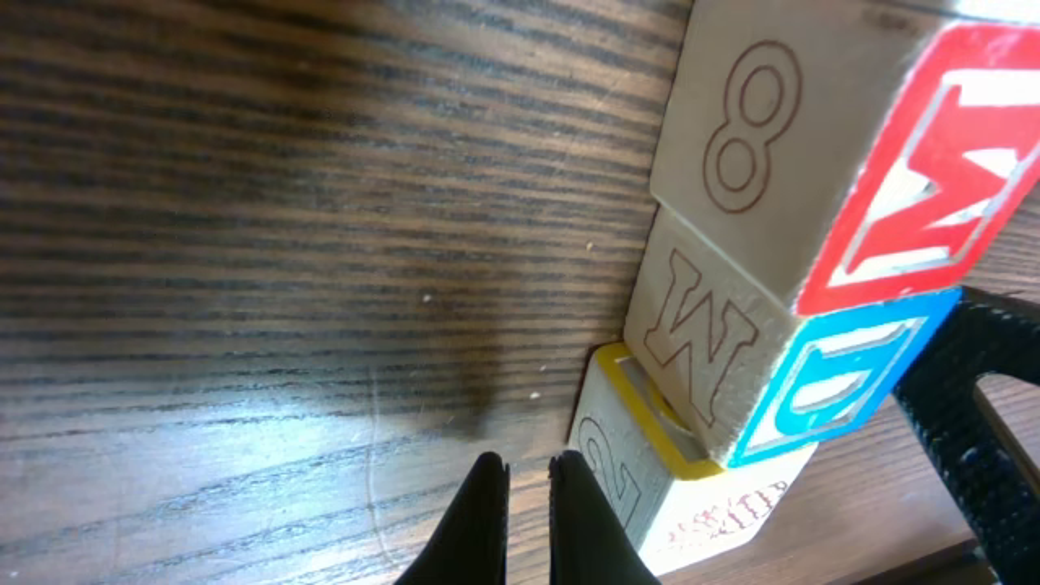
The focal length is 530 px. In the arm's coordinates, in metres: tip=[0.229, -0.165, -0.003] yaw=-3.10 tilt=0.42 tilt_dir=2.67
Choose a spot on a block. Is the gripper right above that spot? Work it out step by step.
Block: at (691, 509)
Going straight down, the gripper lands at: (498, 436)
Error right in the image: about 0.022 m
Error up in the image: about 0.008 m (measured in the arm's xy plane; from this camera angle, the point appears below the landing spot)
Image right, in the arm's axes = (cos(yaw), sin(yaw)) = (cos(-3.10), sin(-3.10)) = (-0.999, -0.042)
Image up, in the arm's axes = (-sin(yaw), cos(yaw)) = (0.042, -0.999)
Move = error right * image right + error up * image up = 0.022 * (-0.999, -0.042) + 0.008 * (0.042, -0.999) = (-0.022, -0.009) m
New position = tip + move = (0.229, -0.165) + (-0.022, -0.009) = (0.207, -0.174) m
Length of the move = sqrt((-0.022)^2 + (-0.009)^2) = 0.024 m
Lined up (within 0.02 m)? 0.024 >= 0.02, so no
